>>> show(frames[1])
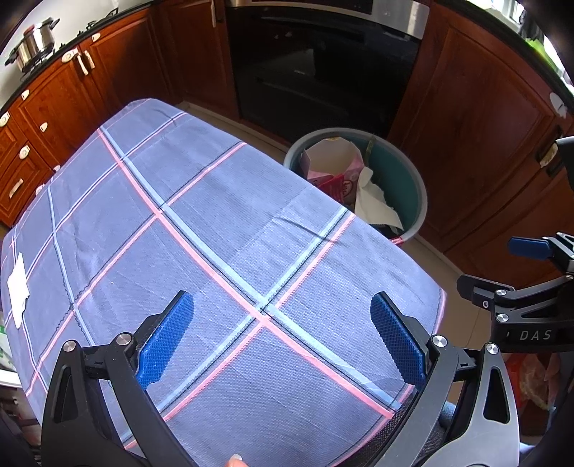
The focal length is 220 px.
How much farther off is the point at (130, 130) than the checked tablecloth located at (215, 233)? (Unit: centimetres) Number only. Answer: 9
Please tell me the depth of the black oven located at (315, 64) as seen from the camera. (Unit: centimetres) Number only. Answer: 45
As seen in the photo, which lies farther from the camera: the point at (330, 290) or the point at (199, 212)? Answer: point at (199, 212)
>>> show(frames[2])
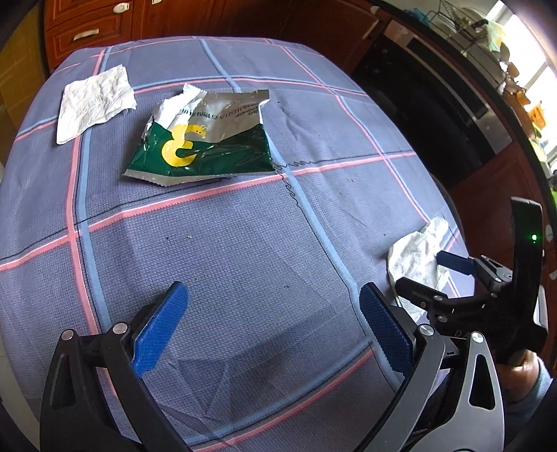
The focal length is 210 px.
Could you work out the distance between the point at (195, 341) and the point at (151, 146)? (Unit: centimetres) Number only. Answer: 14
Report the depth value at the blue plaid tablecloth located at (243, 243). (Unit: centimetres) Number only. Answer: 14
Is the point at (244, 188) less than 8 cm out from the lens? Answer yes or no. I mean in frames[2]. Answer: No
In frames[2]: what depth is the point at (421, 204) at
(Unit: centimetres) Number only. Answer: 24
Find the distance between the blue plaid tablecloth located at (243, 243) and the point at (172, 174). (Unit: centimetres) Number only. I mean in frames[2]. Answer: 7
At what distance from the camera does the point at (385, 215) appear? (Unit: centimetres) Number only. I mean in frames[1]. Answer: 32
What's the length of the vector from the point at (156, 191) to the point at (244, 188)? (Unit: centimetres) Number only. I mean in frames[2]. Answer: 6
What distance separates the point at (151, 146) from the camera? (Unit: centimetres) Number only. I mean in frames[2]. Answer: 13
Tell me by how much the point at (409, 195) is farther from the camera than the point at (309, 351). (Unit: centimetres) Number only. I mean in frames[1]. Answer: 17
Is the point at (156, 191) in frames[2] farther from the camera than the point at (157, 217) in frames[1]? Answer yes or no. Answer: No
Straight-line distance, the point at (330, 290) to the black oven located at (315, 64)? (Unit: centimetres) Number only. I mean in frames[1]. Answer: 56
